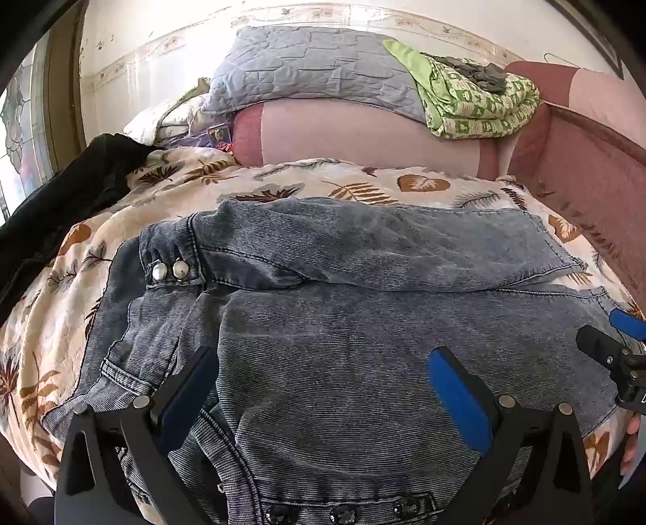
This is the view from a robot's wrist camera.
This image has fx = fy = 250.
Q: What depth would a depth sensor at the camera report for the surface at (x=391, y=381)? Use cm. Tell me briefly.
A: Depth: 13.4 cm.
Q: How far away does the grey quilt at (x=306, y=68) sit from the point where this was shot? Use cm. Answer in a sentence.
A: I'd estimate 44.6 cm.
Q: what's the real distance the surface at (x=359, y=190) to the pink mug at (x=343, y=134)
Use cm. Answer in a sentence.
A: There isn't a pink mug in this view.
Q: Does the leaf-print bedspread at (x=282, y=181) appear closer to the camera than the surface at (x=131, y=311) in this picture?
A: No.
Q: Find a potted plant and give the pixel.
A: I'd need a view that shows the potted plant, and this one doesn't.
